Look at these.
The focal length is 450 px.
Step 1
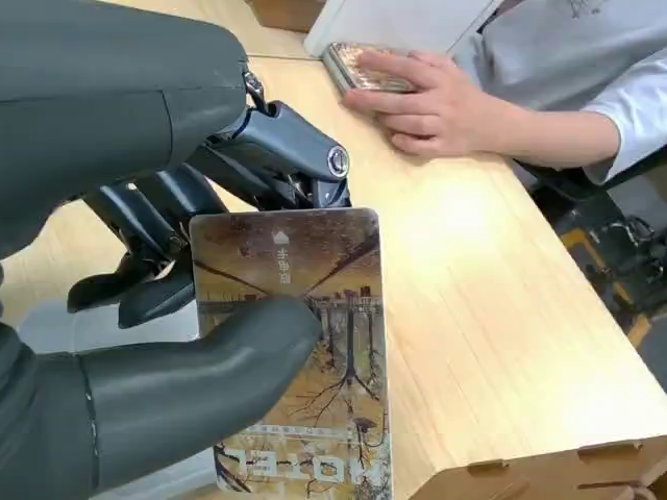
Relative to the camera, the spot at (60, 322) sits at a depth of 179 mm.
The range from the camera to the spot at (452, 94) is 381 mm.
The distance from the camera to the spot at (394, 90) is 384 mm.
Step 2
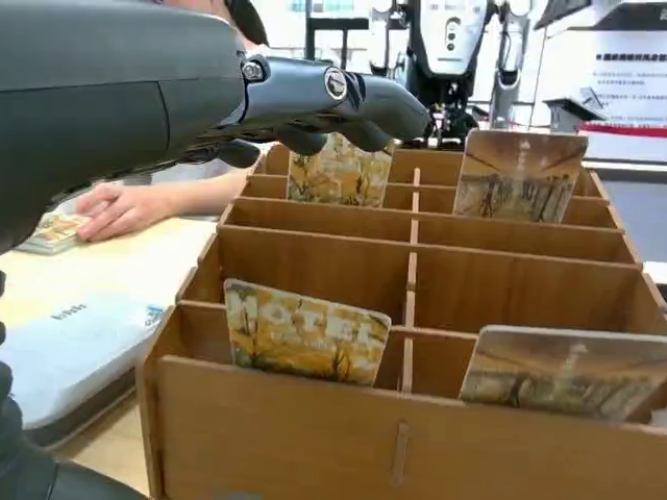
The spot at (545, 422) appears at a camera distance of 144 mm.
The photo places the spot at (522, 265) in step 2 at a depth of 203 mm.
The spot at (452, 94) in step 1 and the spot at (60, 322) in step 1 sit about 336 mm from each other.
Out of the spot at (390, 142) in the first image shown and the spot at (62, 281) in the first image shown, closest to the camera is the spot at (62, 281) in the first image shown.
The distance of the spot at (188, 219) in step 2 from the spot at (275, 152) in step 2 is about 358 mm.
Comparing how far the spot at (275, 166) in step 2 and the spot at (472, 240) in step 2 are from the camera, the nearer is the spot at (472, 240) in step 2.
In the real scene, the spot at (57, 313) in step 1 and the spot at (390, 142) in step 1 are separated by 288 mm, point to point.
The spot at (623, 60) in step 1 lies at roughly 553 mm from the camera.
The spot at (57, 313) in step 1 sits 181 mm from the camera.
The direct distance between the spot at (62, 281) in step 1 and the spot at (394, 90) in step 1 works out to 300 mm.
